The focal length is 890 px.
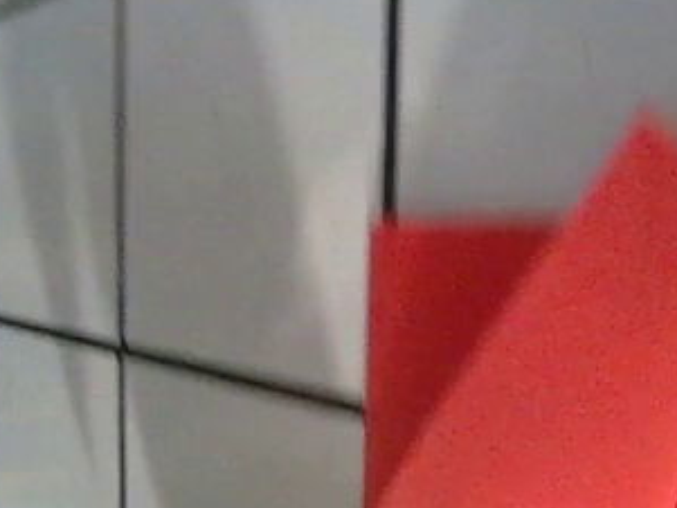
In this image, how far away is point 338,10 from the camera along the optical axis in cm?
16.5

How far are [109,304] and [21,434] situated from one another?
0.258 feet

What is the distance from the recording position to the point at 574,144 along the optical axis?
12.6cm

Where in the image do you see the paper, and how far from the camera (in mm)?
(588,401), 114 mm

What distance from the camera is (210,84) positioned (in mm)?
198

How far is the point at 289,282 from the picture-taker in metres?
0.177

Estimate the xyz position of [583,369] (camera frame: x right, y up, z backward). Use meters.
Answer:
(0.032, -0.015, -0.114)

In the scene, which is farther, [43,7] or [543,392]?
[43,7]

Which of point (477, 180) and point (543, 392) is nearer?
point (543, 392)

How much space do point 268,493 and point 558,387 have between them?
0.281 ft

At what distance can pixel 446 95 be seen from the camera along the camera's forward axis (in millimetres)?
145

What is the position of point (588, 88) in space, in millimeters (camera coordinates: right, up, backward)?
(35, 23, -124)

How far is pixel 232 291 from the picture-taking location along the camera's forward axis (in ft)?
0.630

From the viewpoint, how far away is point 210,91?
0.198m

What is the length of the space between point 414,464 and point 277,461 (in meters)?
0.051

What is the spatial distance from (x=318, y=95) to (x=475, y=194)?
44 millimetres

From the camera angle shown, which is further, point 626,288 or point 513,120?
point 513,120

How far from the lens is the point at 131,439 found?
0.228m
